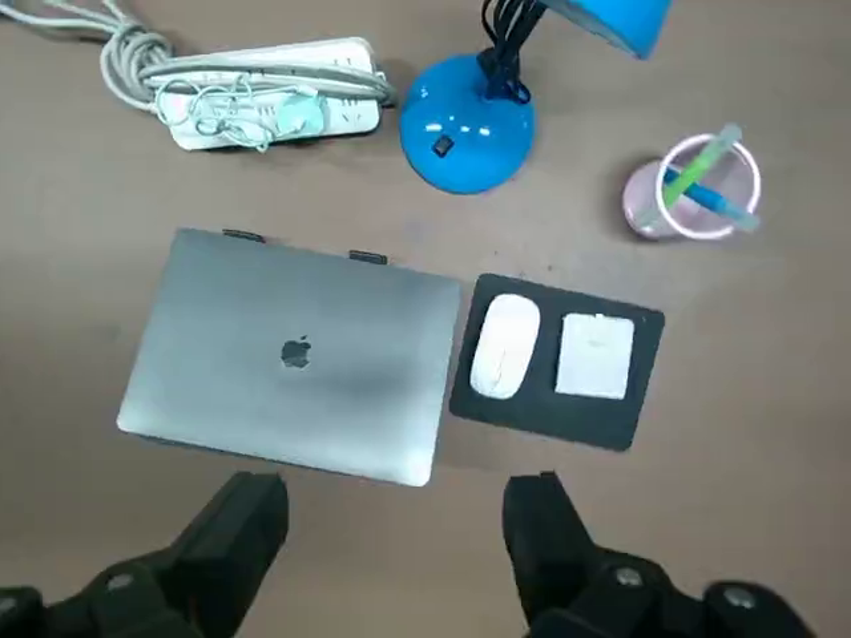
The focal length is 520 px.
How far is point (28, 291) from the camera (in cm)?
57.7
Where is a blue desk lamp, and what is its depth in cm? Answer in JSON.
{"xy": [468, 113], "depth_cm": 52.2}
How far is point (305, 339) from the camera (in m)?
0.516
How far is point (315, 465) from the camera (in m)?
0.493
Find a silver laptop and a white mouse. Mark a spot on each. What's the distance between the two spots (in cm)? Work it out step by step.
Silver laptop: pixel (282, 352), depth ~ 51.2 cm
White mouse: pixel (512, 319), depth ~ 53.6 cm
Difference across the image ~ 23.5 cm
Depth difference = 53.6 - 51.2 = 2.4 cm
Straight-line distance = sqrt(difference across the image**2 + depth difference**2) = sqrt(23.5**2 + 2.4**2) = 23.6 cm
